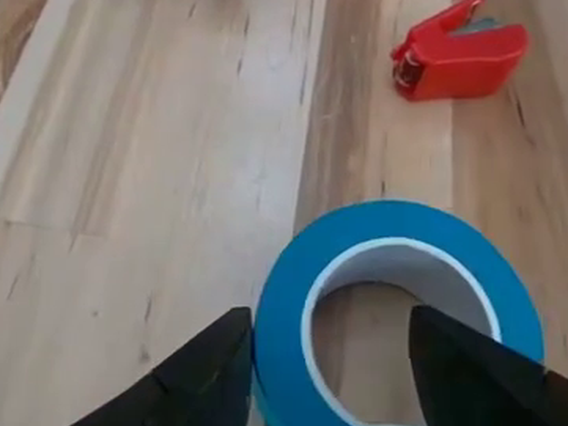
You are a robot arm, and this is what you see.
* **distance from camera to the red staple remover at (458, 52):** 0.139 metres
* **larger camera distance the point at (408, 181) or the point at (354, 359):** the point at (408, 181)
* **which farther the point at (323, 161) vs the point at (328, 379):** the point at (323, 161)
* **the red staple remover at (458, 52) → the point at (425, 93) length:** 0.013 metres
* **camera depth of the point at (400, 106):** 0.145 metres
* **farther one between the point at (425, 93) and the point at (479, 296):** the point at (425, 93)
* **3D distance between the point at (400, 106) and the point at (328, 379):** 0.078 metres
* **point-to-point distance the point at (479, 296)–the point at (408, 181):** 0.046 metres
